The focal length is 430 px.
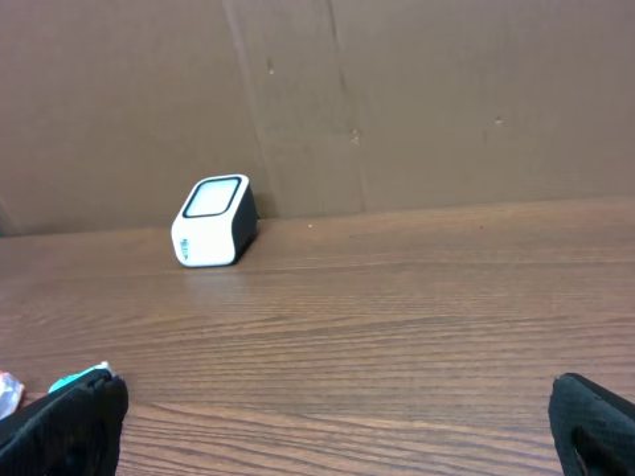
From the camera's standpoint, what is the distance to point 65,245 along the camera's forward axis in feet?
2.626

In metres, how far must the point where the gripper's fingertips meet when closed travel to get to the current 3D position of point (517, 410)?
0.247

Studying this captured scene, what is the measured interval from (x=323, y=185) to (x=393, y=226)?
13.5 centimetres

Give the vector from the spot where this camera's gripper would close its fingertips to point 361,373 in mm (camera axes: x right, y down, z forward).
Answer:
(31, 77, 256)

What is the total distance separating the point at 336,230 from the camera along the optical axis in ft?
2.004

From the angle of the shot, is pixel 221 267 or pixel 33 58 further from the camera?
pixel 33 58

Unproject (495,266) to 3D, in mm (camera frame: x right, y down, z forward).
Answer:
(191, 30, 447)

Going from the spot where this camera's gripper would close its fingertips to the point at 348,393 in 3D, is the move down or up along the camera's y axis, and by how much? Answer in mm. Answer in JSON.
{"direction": "down", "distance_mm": 87}

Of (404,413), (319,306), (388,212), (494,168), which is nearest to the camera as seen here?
(404,413)

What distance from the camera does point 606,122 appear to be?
49.6cm

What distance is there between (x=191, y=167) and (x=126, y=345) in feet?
1.119

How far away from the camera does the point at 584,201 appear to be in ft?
1.746

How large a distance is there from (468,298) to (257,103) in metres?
0.408

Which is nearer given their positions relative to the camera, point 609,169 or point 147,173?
point 609,169

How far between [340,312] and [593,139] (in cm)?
38.4

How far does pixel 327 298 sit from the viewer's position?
46.1 cm

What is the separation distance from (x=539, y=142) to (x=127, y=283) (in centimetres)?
57.4

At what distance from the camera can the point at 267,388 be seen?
360mm

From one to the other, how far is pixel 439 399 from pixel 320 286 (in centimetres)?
20.7

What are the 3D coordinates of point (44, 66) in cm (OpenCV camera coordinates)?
(-44.1, -27.7, 71.8)

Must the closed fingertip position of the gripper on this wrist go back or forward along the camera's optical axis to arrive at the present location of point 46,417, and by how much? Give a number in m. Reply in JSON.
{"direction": "back", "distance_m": 0.020}

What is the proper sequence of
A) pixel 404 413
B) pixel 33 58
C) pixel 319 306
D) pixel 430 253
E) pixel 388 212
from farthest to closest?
pixel 33 58
pixel 388 212
pixel 430 253
pixel 319 306
pixel 404 413

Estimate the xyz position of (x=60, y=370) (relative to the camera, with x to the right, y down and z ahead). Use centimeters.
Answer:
(-25.8, 13.4, 44.7)

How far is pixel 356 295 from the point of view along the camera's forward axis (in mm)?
454

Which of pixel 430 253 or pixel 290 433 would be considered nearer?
pixel 290 433

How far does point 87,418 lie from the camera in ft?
0.280

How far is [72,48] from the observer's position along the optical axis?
2.242ft
